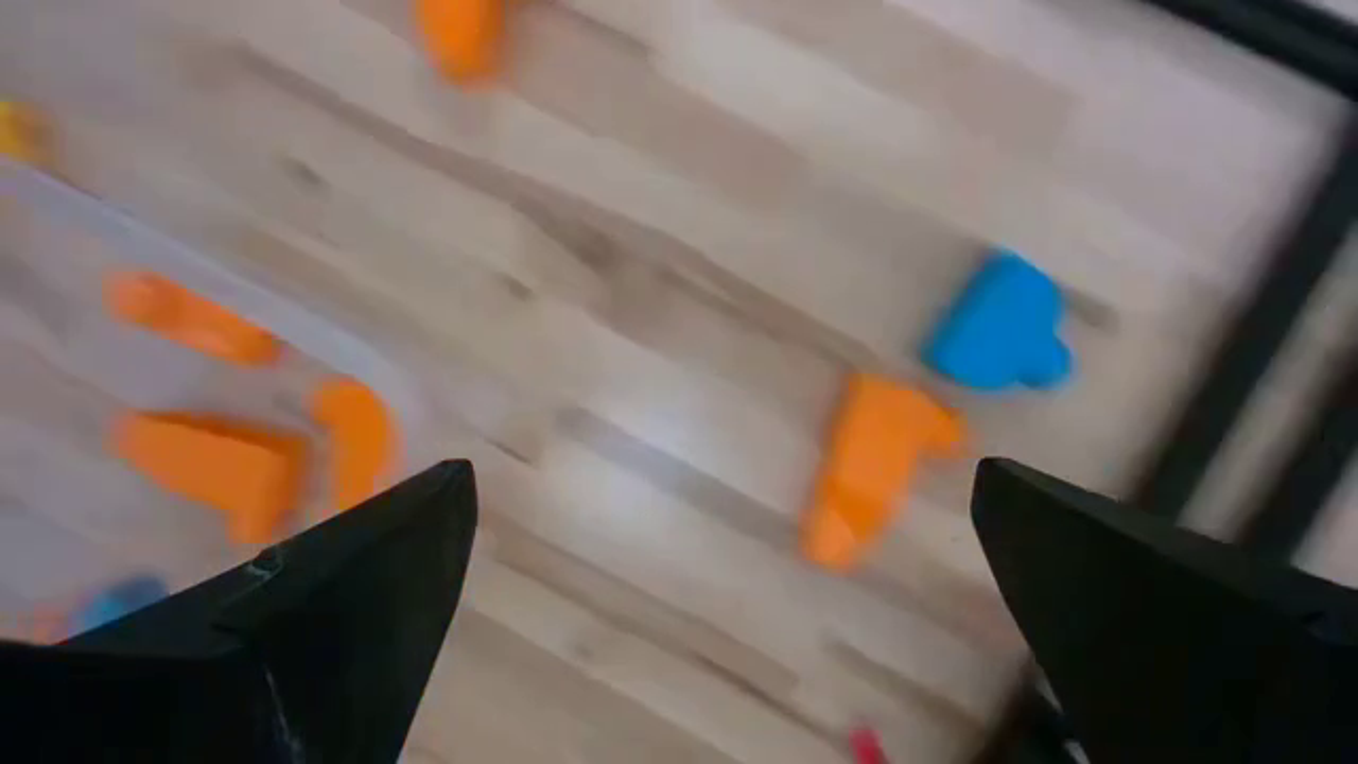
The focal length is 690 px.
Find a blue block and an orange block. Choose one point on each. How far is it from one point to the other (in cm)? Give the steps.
Blue block: pixel (998, 349), depth ~ 32.5 cm
Orange block: pixel (894, 427), depth ~ 33.1 cm
Gap in the image plane ~ 6.0 cm
Depth gap = 33.1 - 32.5 = 0.6 cm
Distance = sqrt(gap in the image plane**2 + depth gap**2) = sqrt(6.0**2 + 0.6**2) = 6.0 cm
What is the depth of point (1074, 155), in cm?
34.7
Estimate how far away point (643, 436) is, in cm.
37.6
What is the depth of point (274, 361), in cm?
39.8
